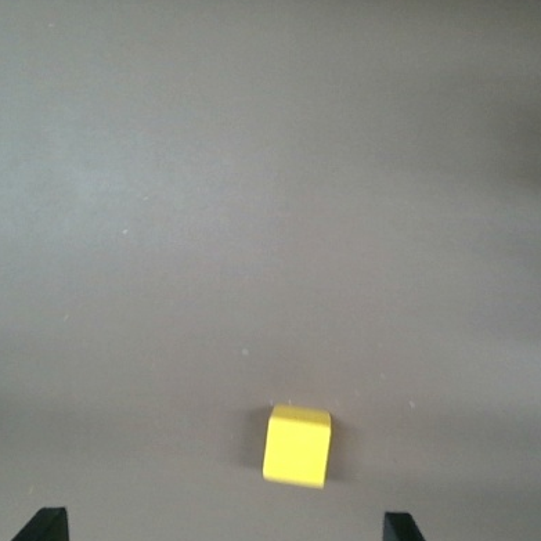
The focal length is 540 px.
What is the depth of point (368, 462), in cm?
46.9
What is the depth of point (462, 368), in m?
0.452
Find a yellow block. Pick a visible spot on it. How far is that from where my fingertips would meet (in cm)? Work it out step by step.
Where the fingertips would meet: pixel (231, 525), depth ≈ 16.4 cm
Yellow block: pixel (298, 437), depth ≈ 42.6 cm
Ahead = object depth − fingertip depth = 42.6 − 16.4 = 26.2 cm
Right of the fingertips ≈ 3.6 cm
Down from the fingertips ≈ 2.6 cm
Distance = √(ahead² + right² + down²) = √(26.2² + 3.6² + 2.6²) = 26.6 cm
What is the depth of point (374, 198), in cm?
44.5
